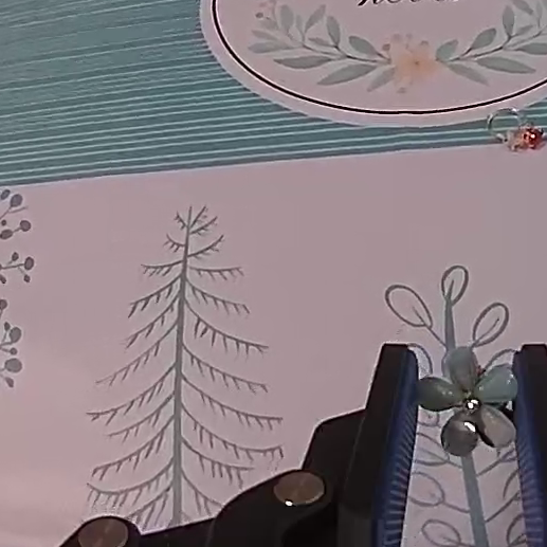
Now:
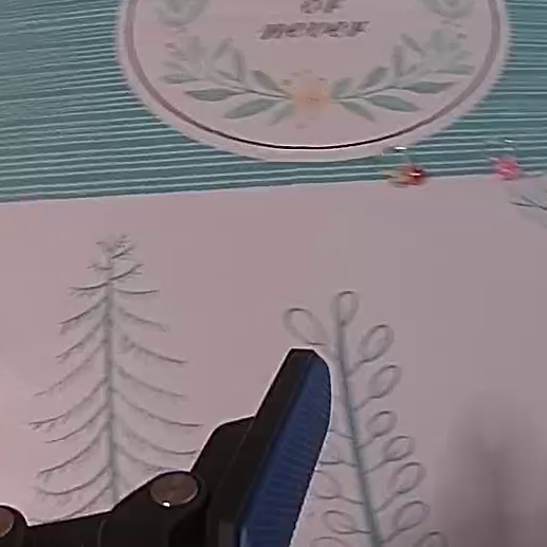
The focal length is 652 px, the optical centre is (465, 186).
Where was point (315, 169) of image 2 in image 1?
[420, 135]
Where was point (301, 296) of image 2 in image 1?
[403, 272]
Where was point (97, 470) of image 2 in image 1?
[160, 467]
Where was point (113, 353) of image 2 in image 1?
[185, 337]
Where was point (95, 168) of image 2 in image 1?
[175, 141]
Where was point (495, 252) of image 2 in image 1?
out of view
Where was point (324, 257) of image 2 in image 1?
[430, 228]
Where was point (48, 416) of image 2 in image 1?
[108, 406]
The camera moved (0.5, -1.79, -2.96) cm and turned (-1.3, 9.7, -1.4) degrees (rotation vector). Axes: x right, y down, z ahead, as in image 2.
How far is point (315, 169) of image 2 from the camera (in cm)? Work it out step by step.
Match in image 1: (420, 135)
Lens distortion: small
With the camera's turn undone = (420, 135) rotated by (1.3, -9.7, 1.4) degrees = (308, 116)
Disparity in y = 116 - 169 = -53 px
Pixels from centre = 116 - 186 = -70 px
Depth = (focal length × move down - pixels from centre × move ahead) / disparity = (652 × (-1.79) - (-70) × (-2.96)) / (-53) = (-1167.08 - 207.2) / (-53) = -1374.28 / (-53) = 25.9 cm
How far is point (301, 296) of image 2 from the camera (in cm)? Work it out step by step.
Match in image 1: (403, 272)
Lens distortion: too large to triangulate
Estimated depth ≈ 22.4 cm
